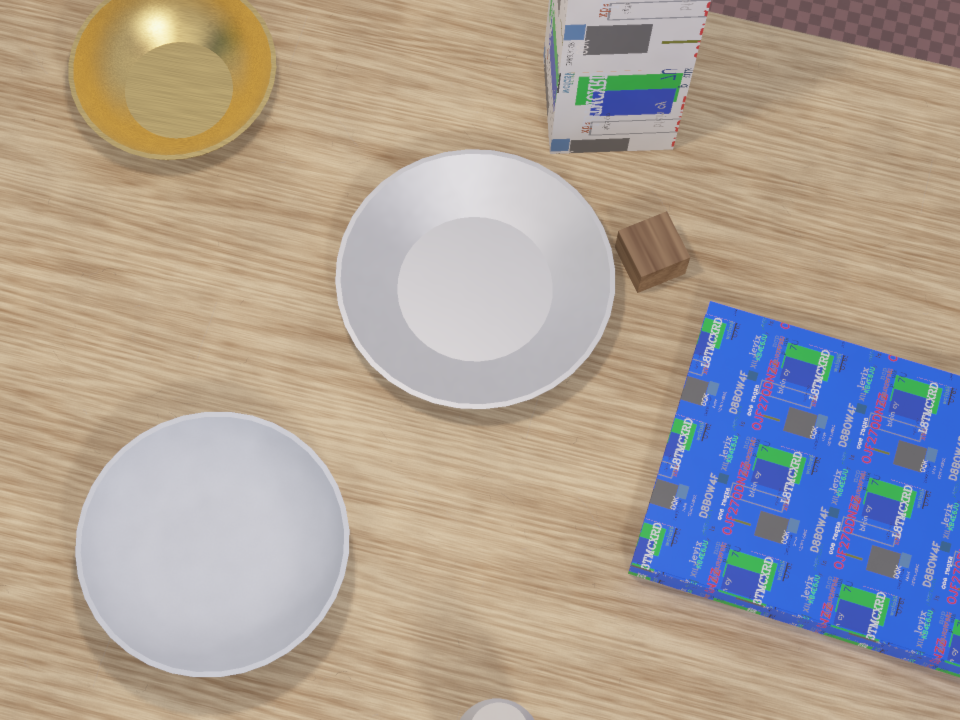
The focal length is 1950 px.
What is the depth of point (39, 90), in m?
1.23
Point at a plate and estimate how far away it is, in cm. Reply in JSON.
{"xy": [475, 279], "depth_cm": 118.5}
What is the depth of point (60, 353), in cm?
116.8
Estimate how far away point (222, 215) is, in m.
1.20
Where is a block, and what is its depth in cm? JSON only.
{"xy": [652, 252], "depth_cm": 116.9}
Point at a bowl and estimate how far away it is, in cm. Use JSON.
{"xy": [172, 74], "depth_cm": 122.7}
